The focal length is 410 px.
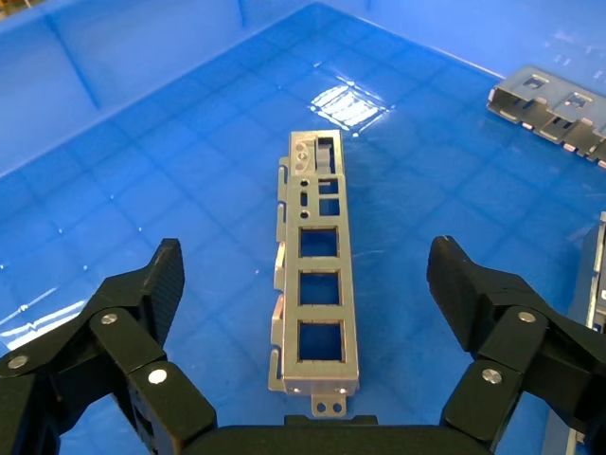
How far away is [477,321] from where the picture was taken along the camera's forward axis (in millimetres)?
126

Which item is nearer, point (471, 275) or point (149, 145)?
point (471, 275)

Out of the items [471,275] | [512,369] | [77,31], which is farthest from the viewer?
[77,31]

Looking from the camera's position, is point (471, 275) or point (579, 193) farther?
point (579, 193)

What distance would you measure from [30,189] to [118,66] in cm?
9.5

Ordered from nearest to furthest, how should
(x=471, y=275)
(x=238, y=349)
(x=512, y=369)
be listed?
(x=512, y=369)
(x=471, y=275)
(x=238, y=349)

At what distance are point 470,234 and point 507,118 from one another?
8.3 centimetres

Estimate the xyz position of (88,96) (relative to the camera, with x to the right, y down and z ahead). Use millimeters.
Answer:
(-139, -85, 258)

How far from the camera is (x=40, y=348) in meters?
0.096

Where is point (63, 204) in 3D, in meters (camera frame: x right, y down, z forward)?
(-0.138, -0.013, 0.229)

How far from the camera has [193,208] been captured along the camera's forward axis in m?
0.221

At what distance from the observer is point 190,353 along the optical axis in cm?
17.6

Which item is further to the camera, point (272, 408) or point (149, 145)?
point (149, 145)

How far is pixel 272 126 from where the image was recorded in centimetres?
25.3

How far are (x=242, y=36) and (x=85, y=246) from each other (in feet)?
0.640

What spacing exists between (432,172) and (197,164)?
0.432 feet

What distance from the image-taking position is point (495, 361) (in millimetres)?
91

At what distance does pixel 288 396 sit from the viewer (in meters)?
0.164

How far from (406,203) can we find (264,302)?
0.088m

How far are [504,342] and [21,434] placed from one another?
4.05 inches

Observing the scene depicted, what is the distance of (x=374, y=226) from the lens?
207 mm

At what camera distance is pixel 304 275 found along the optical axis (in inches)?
7.17

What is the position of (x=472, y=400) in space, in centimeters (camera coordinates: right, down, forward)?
(3.3, 3.3, 8.0)
